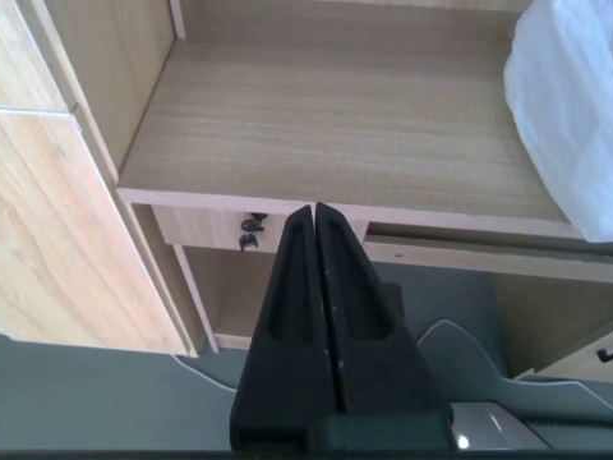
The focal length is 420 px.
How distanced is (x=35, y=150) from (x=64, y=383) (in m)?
0.866

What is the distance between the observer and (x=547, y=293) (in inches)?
39.62

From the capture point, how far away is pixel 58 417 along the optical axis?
1.017 m

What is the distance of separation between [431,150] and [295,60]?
0.857 feet

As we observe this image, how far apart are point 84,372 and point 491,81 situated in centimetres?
115.4

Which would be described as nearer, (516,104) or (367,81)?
(516,104)

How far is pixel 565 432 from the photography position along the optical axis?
3.487 ft

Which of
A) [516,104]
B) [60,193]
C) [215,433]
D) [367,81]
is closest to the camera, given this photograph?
[60,193]

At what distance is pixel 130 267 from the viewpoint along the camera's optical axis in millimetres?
666

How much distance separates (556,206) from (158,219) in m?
0.507

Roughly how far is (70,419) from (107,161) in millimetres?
860

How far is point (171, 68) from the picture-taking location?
2.078 ft

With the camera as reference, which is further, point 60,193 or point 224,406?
point 224,406

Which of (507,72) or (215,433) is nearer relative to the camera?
(507,72)

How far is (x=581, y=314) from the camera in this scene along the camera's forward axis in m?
0.889

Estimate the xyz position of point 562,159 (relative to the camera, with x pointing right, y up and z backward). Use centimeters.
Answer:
(28.8, 8.0, -50.1)

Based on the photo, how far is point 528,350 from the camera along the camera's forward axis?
3.474ft

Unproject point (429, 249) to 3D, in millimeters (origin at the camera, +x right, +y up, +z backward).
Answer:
(172, -29, -608)

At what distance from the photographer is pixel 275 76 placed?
64.2cm

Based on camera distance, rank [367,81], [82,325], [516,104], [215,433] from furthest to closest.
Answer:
[215,433], [82,325], [367,81], [516,104]

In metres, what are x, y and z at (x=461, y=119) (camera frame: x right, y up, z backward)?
(0.217, 0.155, -0.616)

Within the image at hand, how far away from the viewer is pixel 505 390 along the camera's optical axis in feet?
3.636

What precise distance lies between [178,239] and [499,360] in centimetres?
94.5
